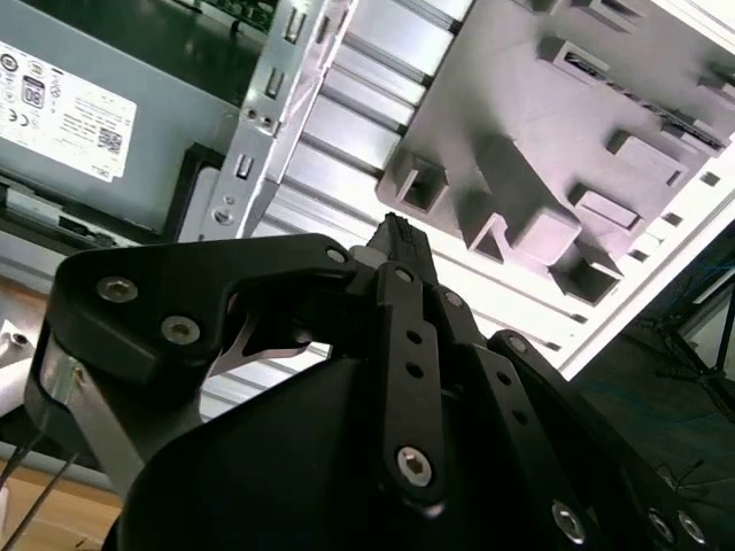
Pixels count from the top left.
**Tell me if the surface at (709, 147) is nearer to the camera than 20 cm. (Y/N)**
N

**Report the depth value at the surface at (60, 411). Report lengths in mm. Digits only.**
82

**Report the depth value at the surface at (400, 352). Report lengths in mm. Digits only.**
89

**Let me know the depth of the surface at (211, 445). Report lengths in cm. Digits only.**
6.2

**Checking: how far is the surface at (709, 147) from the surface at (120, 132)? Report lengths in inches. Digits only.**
14.6

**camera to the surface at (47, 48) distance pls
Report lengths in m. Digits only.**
0.186

